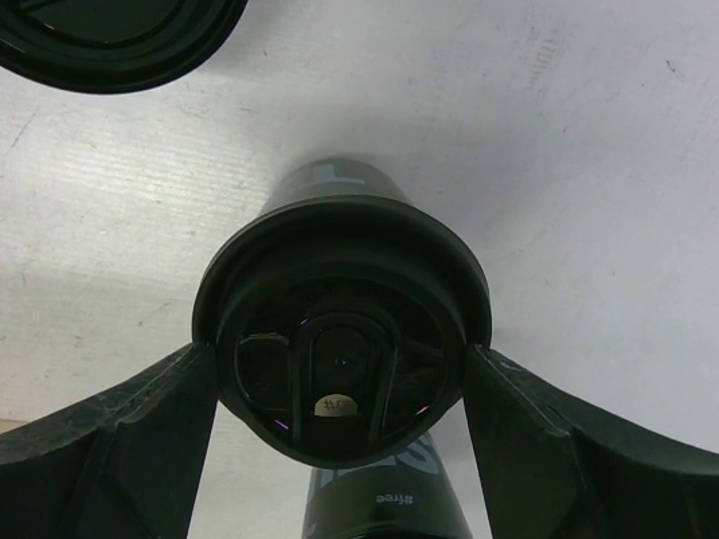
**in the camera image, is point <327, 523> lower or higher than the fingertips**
Lower.

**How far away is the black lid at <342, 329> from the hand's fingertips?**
Roughly 1.3 centimeters.

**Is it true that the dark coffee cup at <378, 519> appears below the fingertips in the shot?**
Yes.

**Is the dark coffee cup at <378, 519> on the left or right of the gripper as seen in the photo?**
Right.

